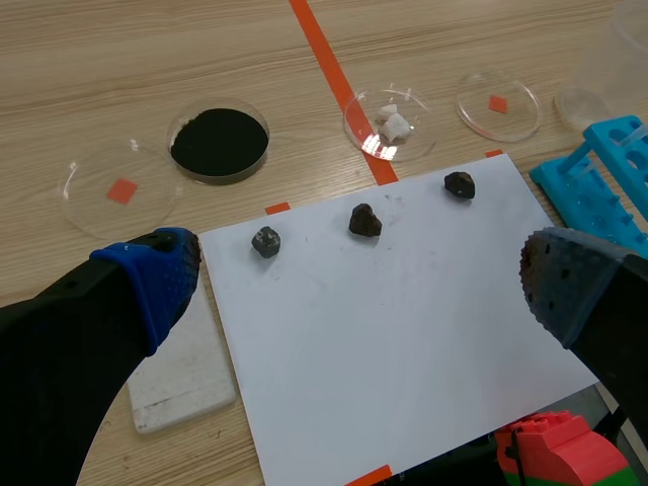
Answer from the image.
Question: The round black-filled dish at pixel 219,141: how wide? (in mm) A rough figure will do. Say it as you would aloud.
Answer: eighty-seven millimetres

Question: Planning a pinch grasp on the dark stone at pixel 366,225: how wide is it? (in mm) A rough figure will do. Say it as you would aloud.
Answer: twenty-three millimetres

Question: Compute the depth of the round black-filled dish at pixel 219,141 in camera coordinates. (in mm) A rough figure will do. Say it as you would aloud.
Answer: three hundred fifty-two millimetres

